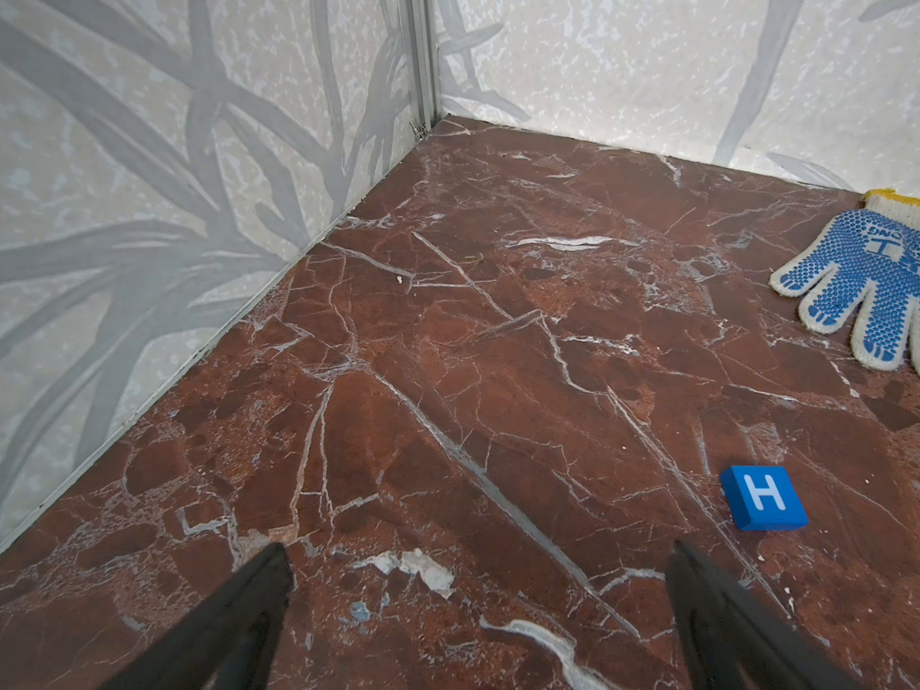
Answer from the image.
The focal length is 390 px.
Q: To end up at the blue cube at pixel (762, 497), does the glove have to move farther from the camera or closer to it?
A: Closer
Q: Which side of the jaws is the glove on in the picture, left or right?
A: Right
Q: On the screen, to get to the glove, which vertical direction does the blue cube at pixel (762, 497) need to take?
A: Up
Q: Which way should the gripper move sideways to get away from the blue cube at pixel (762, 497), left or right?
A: Left
